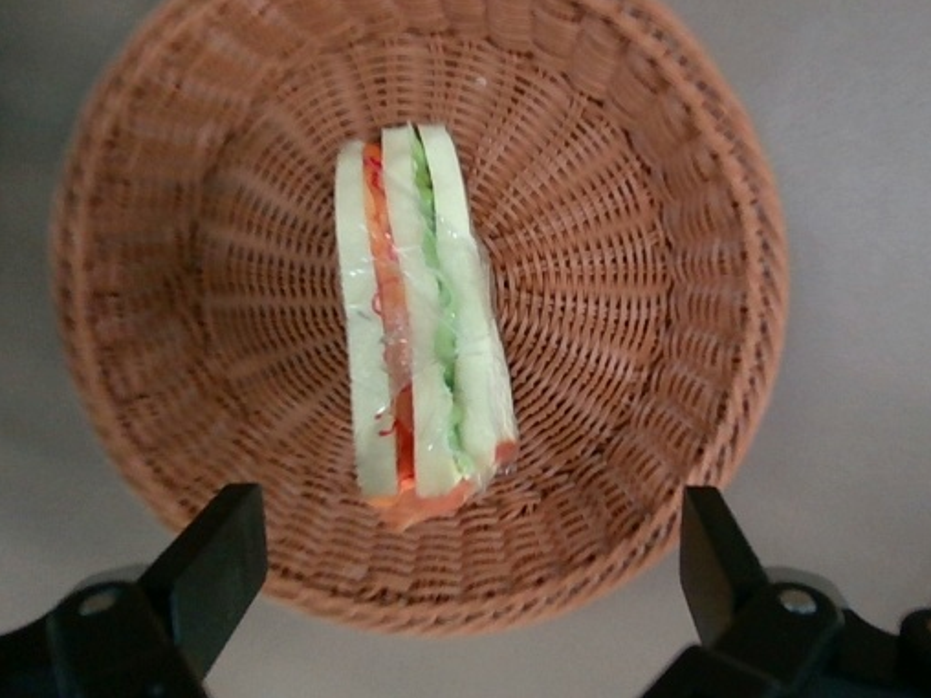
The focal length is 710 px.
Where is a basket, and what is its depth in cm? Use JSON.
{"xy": [673, 187], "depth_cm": 29.8}
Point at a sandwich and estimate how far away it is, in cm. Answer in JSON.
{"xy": [416, 325], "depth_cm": 24.0}
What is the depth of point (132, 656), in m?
0.089
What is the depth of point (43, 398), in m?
0.348
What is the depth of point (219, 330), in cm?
32.5
